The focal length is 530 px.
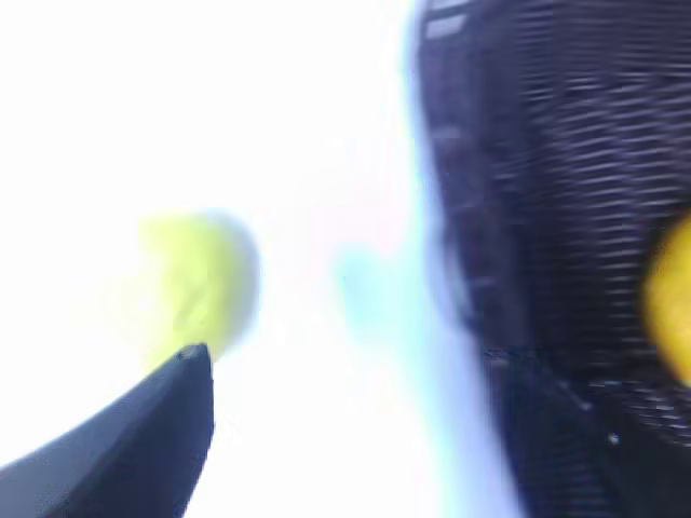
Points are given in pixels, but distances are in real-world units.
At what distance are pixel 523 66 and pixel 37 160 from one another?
23.9 centimetres

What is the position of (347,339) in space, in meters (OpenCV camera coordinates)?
(-0.001, 0.047, 0.262)

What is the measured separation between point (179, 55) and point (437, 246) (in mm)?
154

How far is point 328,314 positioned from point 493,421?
9.5 cm

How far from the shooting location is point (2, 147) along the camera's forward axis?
271 mm

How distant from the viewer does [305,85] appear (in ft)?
0.820

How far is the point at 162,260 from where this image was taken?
0.268 metres

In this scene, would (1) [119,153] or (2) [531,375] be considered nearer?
(2) [531,375]

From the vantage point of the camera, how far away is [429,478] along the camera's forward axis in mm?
267

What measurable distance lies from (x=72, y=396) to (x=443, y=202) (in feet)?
0.715

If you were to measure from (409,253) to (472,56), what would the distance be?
0.094 meters

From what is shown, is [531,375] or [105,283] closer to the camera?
[531,375]

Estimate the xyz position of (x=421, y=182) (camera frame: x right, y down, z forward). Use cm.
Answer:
(3.4, -2.9, 24.9)

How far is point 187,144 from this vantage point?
26.3cm

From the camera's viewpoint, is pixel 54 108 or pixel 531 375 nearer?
pixel 531 375

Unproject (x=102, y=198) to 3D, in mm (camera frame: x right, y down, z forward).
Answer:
(-124, -23, 268)

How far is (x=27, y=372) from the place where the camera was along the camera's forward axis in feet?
0.933

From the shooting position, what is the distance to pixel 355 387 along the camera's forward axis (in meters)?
0.265

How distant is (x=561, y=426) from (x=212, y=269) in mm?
205

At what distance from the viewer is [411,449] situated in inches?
10.48

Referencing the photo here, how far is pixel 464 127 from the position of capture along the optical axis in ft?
0.800
